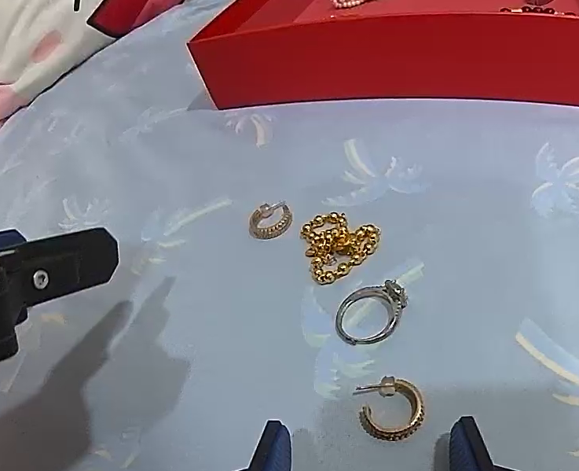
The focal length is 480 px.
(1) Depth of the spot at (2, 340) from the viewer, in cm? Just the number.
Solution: 9.1
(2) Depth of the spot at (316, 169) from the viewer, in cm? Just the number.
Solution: 22.1
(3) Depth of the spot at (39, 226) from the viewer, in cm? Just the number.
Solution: 27.7
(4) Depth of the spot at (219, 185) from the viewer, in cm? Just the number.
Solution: 23.7
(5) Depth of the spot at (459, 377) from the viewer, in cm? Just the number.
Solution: 13.0
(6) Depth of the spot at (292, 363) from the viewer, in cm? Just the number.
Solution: 15.2
